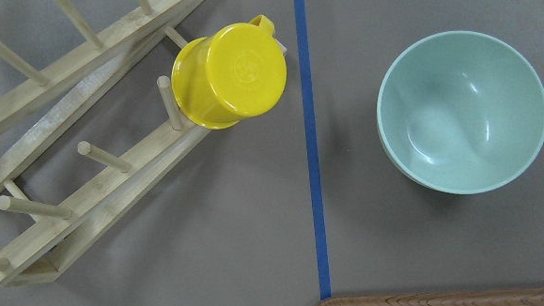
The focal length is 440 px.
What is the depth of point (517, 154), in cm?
35.8
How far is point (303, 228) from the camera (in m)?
0.408
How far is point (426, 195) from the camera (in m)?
0.403
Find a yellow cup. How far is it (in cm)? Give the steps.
Pixel: (229, 71)
Edge pixels: (213, 35), (246, 118)
Apparent span = sqrt((246 - 213)**2 + (118 - 35)**2) = 89 px
True span ~ 6.2 cm
Distance = focal length * true span / apparent span = 440 * 6.2 / 89 = 30.7 cm
